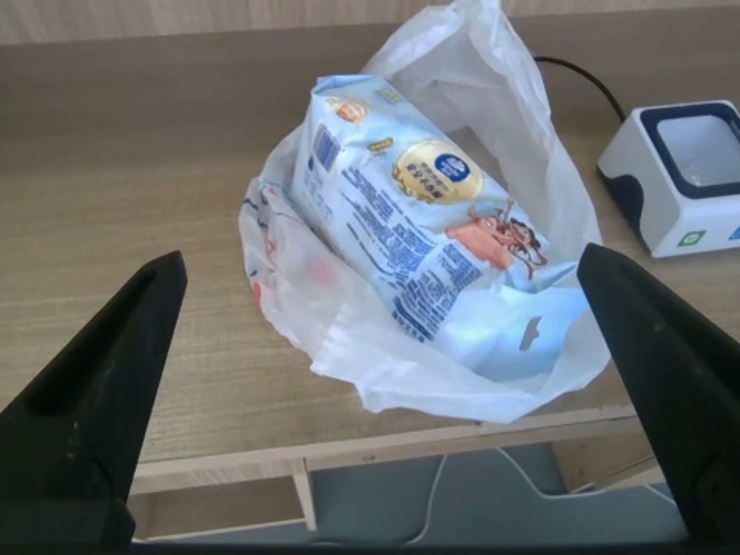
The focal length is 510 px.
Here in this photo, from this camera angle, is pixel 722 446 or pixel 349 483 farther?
pixel 349 483

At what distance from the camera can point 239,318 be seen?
36.5 centimetres

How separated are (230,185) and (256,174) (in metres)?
0.03

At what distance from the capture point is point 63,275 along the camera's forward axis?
0.37 metres

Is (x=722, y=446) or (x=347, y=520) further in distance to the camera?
(x=347, y=520)

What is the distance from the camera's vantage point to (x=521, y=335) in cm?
32.1

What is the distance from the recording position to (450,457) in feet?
3.39

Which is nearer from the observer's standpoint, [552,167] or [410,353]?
[410,353]

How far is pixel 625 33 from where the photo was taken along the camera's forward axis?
0.62m

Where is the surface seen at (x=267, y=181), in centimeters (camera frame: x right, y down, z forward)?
(-8.1, -7.5, 40.1)

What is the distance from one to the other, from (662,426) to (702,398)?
0.045 ft

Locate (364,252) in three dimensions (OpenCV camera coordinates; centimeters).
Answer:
(-0.3, -1.5, 33.7)

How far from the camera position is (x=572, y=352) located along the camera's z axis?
0.33 meters

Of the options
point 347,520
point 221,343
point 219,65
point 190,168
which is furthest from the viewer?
point 347,520

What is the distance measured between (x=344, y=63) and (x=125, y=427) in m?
0.52

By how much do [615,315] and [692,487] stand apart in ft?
0.12

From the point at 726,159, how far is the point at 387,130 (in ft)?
0.92

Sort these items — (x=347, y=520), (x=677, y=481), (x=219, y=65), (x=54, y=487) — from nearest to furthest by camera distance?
(x=54, y=487), (x=677, y=481), (x=219, y=65), (x=347, y=520)

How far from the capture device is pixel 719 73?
1.935 ft

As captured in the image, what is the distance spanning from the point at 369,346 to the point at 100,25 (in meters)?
0.48

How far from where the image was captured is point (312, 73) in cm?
53.0

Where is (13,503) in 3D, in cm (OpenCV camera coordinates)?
(-4.6, 2.9, 6.2)

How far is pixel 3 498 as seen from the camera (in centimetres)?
6.3
